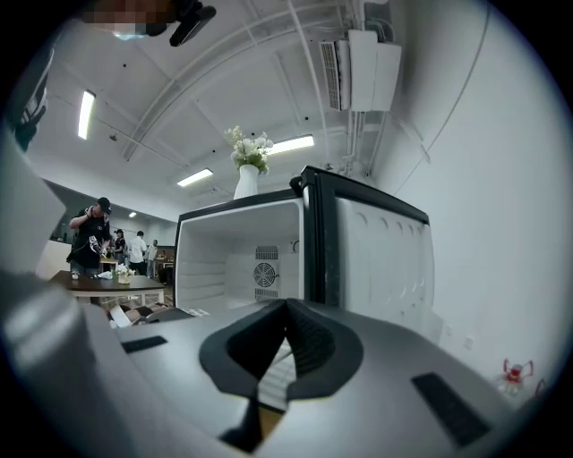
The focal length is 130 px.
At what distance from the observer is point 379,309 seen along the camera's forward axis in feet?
0.57

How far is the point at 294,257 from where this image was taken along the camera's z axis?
412 millimetres

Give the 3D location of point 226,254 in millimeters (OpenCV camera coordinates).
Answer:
(-239, 98, 491)

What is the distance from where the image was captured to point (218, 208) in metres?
0.28

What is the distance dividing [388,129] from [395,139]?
1.025 ft

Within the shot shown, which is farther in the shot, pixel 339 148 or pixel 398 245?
pixel 339 148

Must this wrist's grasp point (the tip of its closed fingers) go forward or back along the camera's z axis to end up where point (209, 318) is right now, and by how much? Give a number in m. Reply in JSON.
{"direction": "back", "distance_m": 0.045}

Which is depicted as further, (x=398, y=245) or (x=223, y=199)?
(x=223, y=199)

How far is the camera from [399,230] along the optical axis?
0.23 meters

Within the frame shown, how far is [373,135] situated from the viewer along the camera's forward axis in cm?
195.9

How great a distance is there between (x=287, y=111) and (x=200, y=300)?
8.793 feet

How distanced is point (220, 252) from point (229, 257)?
42 mm

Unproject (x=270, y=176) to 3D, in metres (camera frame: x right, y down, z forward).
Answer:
(-0.447, -1.370, 3.375)

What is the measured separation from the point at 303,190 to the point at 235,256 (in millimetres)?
414

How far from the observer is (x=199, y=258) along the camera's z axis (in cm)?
38.2

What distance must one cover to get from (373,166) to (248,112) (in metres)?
2.78

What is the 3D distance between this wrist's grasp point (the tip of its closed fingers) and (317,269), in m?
0.05

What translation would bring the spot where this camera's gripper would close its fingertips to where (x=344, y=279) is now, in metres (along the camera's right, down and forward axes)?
(0.070, 0.004, 0.034)

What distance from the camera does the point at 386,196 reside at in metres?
0.21

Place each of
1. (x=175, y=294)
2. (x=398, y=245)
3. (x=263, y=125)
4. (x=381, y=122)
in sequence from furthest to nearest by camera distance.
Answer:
(x=263, y=125) > (x=381, y=122) > (x=175, y=294) > (x=398, y=245)

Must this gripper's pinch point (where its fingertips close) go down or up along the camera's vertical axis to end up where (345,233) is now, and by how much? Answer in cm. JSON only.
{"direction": "up", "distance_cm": 4.8}

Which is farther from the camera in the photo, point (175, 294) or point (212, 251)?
point (212, 251)

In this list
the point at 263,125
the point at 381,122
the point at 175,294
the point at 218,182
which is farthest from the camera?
the point at 218,182

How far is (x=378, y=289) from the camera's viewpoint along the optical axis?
179 mm

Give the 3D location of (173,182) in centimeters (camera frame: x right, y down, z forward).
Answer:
(-359.9, -148.1, 336.5)

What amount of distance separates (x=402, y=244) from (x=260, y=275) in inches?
15.93

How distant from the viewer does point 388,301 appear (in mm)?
185
